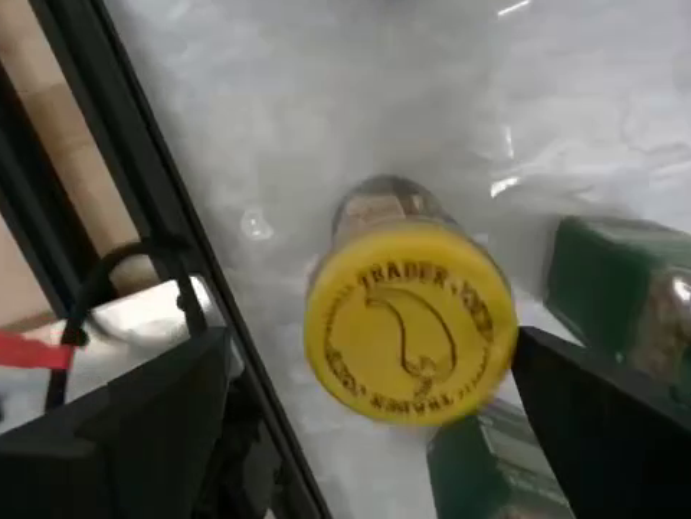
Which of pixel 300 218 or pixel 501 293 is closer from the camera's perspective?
pixel 501 293

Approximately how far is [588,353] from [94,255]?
20.6cm

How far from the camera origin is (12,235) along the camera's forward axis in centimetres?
19.6

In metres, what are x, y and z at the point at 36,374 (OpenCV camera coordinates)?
(-0.148, 0.055, 0.216)

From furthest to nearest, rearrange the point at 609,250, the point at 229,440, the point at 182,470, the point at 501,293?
the point at 229,440
the point at 609,250
the point at 501,293
the point at 182,470

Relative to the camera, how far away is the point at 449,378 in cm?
10.6

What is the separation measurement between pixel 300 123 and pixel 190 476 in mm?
151

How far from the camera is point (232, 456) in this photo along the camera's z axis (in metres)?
0.185

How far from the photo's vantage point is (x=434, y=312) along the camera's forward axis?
102 millimetres

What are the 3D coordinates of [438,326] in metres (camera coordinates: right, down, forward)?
(0.020, 0.015, 0.103)

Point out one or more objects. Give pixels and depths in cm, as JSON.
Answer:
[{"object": "yellow-lidded jar", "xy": [409, 320], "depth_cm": 10.3}, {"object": "green-lidded jar", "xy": [673, 312], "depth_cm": 12.5}]

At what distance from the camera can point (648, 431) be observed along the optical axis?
68 millimetres

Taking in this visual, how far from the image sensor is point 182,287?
0.196 metres

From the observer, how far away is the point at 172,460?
75 millimetres

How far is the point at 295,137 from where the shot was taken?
0.200 meters

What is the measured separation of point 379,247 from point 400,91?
11.5 centimetres

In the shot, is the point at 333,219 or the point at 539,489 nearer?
the point at 539,489

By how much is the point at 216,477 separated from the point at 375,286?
0.385 ft
